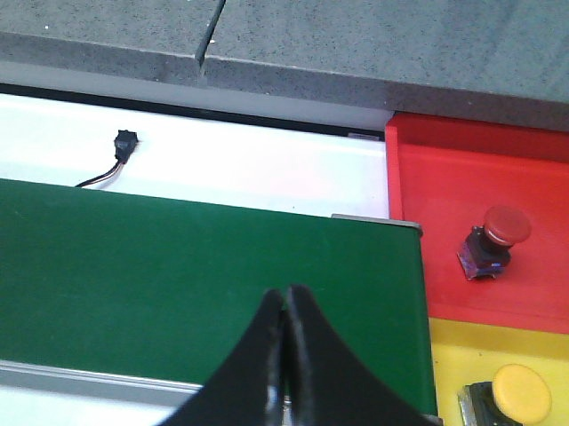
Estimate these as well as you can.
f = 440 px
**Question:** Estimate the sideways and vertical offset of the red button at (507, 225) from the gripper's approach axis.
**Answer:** 18.5 centimeters to the right / 7.8 centimeters down

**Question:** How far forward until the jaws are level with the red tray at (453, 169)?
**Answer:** 39.9 centimeters

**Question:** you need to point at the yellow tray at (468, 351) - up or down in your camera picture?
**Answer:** down

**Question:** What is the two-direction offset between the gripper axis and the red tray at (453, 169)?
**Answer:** 19.5 centimeters to the right / 7.2 centimeters down

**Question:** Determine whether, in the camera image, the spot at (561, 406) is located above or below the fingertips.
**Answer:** below

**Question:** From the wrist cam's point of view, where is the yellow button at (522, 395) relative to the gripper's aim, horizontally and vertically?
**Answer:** 15.3 centimeters to the right / 14.8 centimeters down

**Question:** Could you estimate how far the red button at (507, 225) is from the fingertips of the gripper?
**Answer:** 31.6 centimeters

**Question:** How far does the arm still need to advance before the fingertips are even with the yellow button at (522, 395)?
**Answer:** 12.9 centimeters

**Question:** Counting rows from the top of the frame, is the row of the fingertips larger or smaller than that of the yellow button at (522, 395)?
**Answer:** smaller

